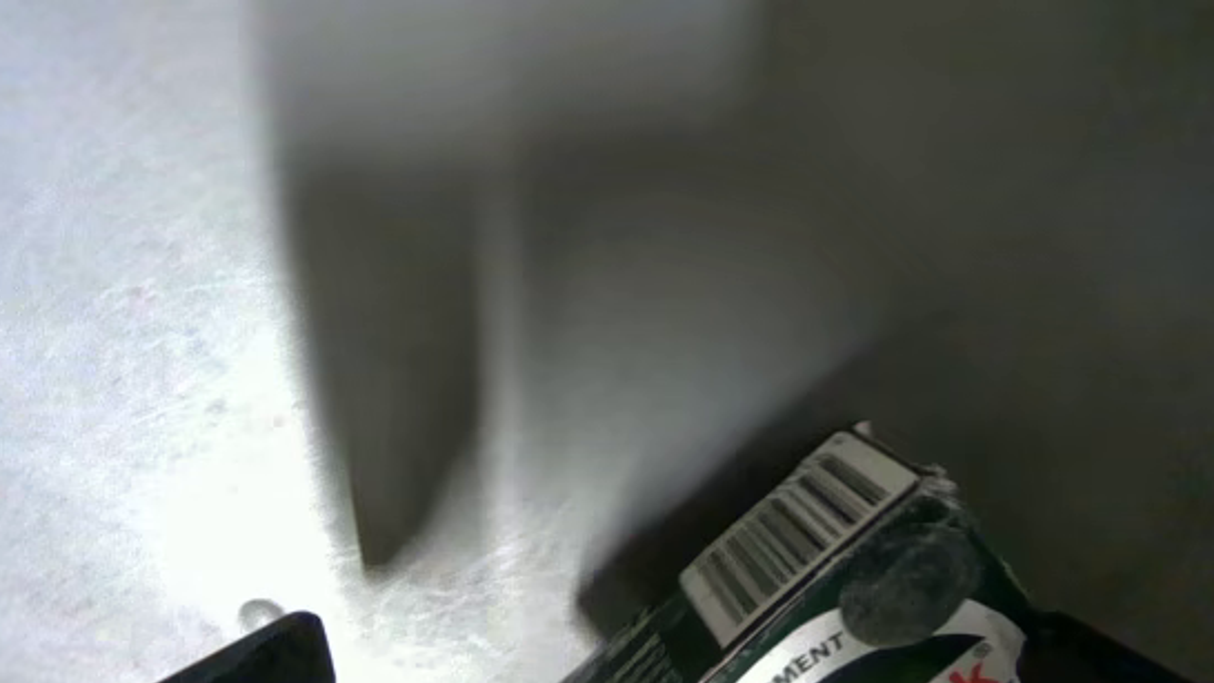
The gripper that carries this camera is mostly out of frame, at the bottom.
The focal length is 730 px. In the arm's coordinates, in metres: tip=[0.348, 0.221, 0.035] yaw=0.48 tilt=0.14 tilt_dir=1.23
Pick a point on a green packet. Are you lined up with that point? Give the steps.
Green packet: at (810, 679)
Spot straight below the gripper: (663, 657)
Gap right in the picture: about 0.016 m
Gap up in the picture: about 0.005 m, after correcting for the viewing angle (in raw pixels, the point is below the landing spot)
Picture right, in the arm's axes = (cos(yaw), sin(yaw)) = (cos(0.48), sin(0.48)) = (0.887, 0.462)
Picture up, in the arm's axes = (-sin(yaw), cos(yaw)) = (-0.462, 0.887)
Move = gap right * picture right + gap up * picture up = 0.016 * (0.887, 0.462) + 0.005 * (-0.462, 0.887) = (0.012, 0.012) m
New position = tip + move = (0.348, 0.221) + (0.012, 0.012) = (0.360, 0.233) m
Length of the move = sqrt(0.012^2 + 0.012^2) = 0.017 m
Lined up (within 0.02 m)? 0.017 < 0.02, so yes
